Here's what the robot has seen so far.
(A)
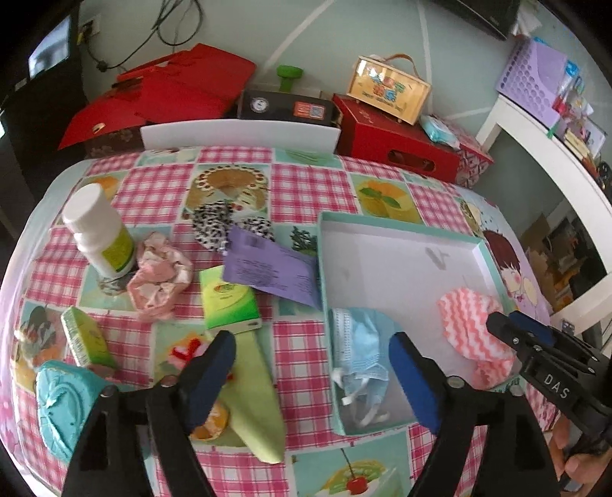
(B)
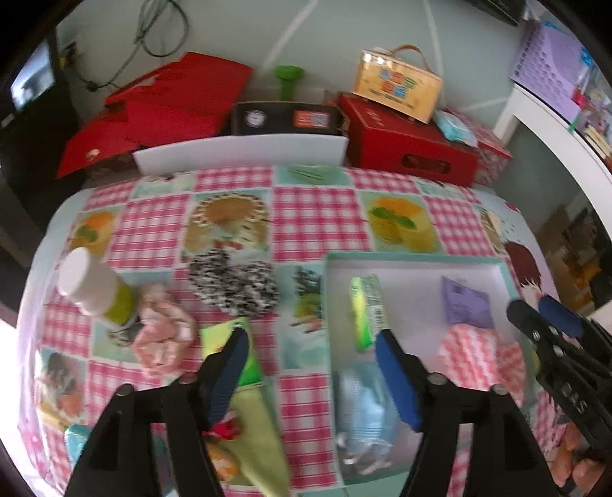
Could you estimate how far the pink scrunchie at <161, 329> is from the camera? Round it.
About 0.18 m from the camera.

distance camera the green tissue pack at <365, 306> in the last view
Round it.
That's 0.20 m.

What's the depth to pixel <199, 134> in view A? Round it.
Approximately 0.35 m.

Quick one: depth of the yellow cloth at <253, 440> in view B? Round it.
It's 0.16 m away.

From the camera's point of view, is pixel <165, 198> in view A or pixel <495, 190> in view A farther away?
Pixel <495, 190> in view A is deeper.

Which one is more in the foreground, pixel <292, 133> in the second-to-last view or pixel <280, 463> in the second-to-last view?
It's pixel <280, 463> in the second-to-last view.

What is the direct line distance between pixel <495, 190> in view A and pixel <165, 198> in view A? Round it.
~1.30 m

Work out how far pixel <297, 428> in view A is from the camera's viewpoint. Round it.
Its depth is about 0.17 m.

